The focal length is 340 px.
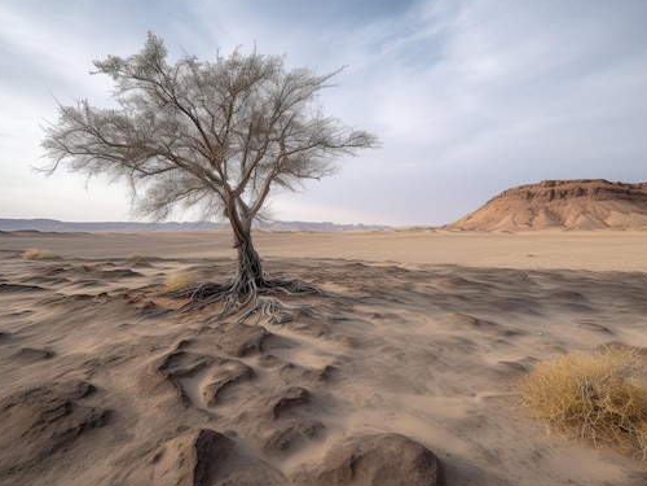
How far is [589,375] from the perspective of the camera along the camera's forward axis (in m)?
3.10

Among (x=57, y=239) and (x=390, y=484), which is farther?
(x=57, y=239)

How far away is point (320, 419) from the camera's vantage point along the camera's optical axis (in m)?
3.49

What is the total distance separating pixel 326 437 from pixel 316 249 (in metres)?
30.6

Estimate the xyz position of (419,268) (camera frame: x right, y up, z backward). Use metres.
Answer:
(4.90, -1.30, -16.63)

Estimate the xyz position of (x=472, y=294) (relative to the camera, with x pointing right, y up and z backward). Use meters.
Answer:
(4.36, -1.50, -9.45)

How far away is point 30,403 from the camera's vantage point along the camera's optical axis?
361 cm

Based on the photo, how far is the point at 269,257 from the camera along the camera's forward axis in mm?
26350

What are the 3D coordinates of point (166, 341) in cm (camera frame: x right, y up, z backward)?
(-251, -159, -574)

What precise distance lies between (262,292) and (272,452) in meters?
5.97

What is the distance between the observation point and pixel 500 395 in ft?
12.4

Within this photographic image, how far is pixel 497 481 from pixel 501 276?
1207cm

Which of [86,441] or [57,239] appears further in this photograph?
[57,239]

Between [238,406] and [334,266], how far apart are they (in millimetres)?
14321

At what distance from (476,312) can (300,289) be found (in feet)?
14.8

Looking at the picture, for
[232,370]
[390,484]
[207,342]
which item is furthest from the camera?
[207,342]

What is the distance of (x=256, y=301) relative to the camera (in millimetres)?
7814

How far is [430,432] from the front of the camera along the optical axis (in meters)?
3.19

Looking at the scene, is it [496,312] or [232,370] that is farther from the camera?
[496,312]

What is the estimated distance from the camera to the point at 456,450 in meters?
2.90

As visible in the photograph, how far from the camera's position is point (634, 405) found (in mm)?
2876

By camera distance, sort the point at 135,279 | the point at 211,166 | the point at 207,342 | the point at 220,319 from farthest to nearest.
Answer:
the point at 135,279 → the point at 211,166 → the point at 220,319 → the point at 207,342

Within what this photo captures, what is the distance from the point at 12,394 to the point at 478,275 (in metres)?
13.8
